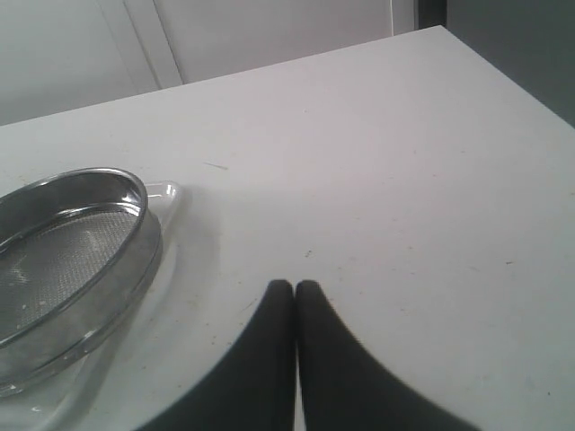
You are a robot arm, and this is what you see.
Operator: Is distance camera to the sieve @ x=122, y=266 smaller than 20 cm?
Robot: No
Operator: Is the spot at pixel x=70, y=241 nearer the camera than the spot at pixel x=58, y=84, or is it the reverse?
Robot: Closer: the spot at pixel x=70, y=241
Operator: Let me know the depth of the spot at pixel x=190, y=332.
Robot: I'd estimate 31.8 cm.
